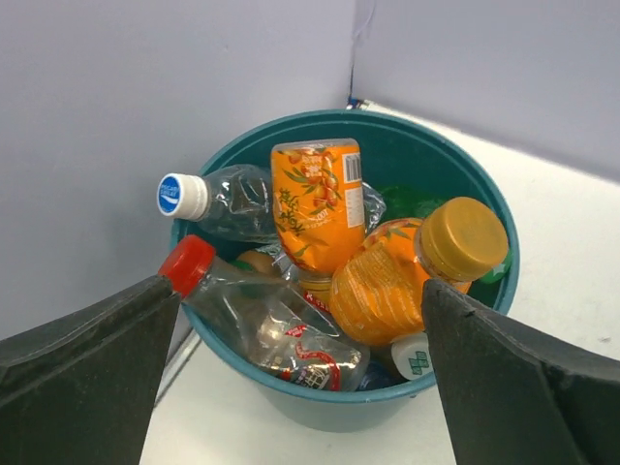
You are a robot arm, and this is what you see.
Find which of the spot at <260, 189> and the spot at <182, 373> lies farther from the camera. The spot at <182, 373>
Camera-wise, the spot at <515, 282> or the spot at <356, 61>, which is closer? The spot at <515, 282>
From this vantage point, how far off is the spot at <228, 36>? About 41.4 cm
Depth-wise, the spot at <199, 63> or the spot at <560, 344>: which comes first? The spot at <560, 344>
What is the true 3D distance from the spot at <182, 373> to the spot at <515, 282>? About 40.8 cm
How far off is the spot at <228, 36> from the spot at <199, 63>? About 4.9 cm
